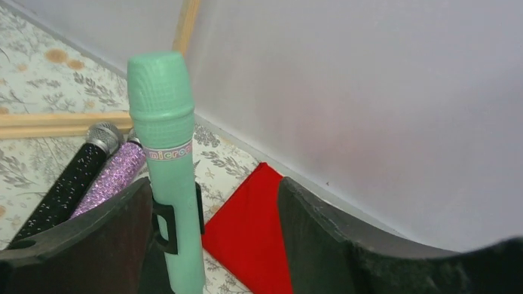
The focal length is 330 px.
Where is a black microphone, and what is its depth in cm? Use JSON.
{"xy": [105, 136], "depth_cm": 47.4}
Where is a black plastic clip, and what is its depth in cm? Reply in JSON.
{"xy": [162, 209], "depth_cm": 24.2}
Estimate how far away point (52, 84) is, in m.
0.563
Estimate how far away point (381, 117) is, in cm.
48.5
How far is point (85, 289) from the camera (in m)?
0.076
